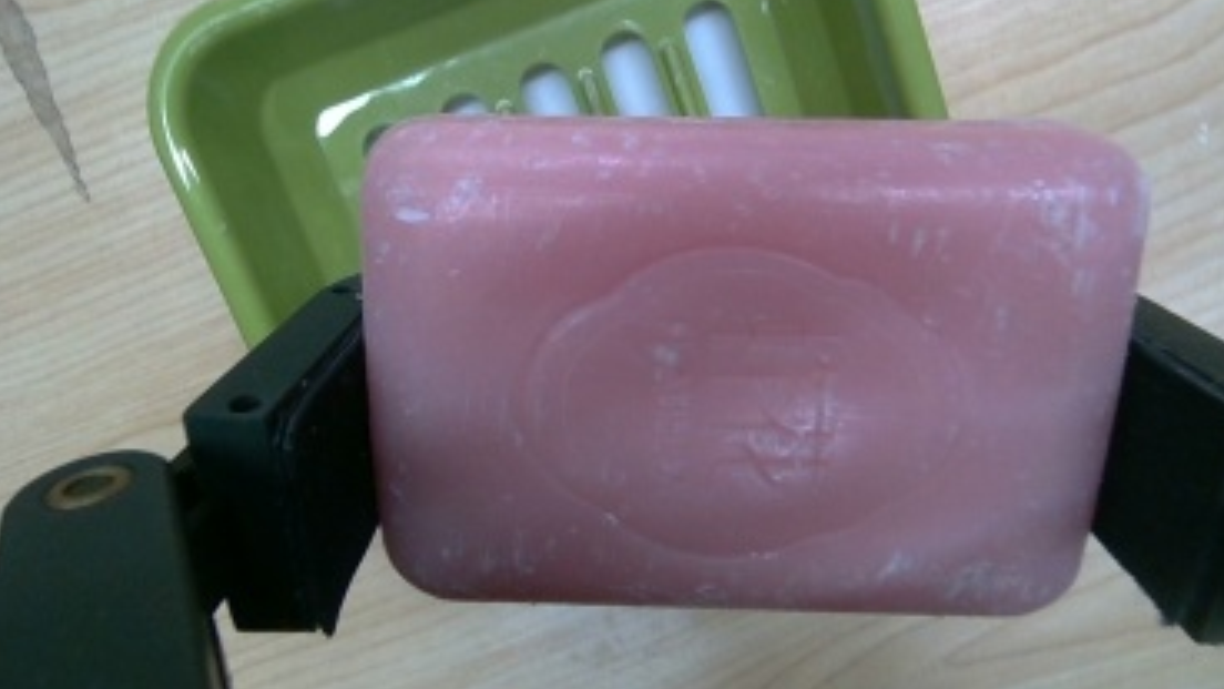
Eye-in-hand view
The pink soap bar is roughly 5 centimeters across.
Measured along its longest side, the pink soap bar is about 7 centimeters.
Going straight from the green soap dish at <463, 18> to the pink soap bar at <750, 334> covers 10 centimeters.
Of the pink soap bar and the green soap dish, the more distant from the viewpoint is the green soap dish.
